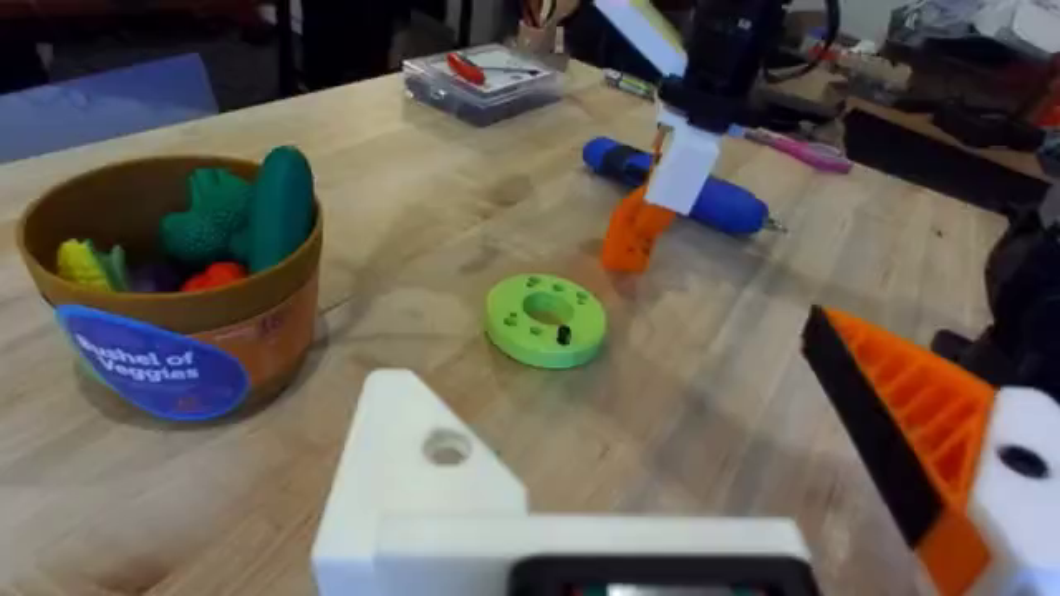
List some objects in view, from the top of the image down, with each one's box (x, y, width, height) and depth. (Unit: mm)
1. clear plastic box: [402, 45, 159, 81], 750 mm
2. pink pen: [745, 129, 108, 45], 811 mm
3. blue screwdriver: [583, 137, 204, 98], 589 mm
4. green toy cucumber: [230, 147, 83, 126], 315 mm
5. brown plastic bucket: [18, 157, 305, 259], 299 mm
6. green toy broccoli: [161, 169, 91, 98], 330 mm
7. yellow toy corn: [58, 240, 56, 51], 293 mm
8. red toy tomato: [181, 262, 66, 29], 325 mm
9. green plastic ring: [485, 273, 121, 96], 445 mm

